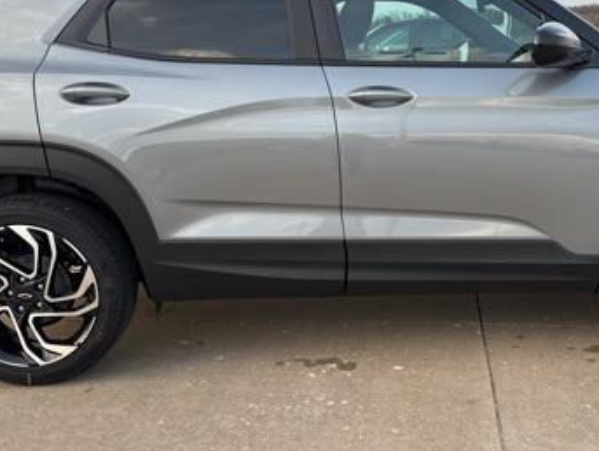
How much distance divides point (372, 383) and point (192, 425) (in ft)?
2.45

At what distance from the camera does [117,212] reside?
127 inches

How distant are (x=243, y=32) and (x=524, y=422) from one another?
1.86 m

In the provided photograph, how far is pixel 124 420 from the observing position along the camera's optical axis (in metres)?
3.10

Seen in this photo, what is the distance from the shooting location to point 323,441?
9.37 ft

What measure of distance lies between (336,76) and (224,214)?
70cm

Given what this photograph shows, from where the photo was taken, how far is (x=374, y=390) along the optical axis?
10.6ft

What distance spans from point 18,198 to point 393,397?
1.70m

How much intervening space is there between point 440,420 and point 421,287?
57 cm

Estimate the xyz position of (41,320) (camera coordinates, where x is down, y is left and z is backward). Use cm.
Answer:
(38, 104, -334)

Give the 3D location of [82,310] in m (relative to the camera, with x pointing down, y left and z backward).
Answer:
(0.34, 0.87, -3.31)

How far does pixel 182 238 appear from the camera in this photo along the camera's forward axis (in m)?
3.24

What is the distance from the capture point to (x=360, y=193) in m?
3.16

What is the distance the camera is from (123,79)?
316 centimetres

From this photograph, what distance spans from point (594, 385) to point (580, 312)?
2.90 ft

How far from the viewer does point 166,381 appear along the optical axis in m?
3.41

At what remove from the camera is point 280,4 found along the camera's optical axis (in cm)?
323

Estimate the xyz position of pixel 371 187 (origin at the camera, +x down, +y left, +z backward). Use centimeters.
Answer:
(-15, -28, -315)
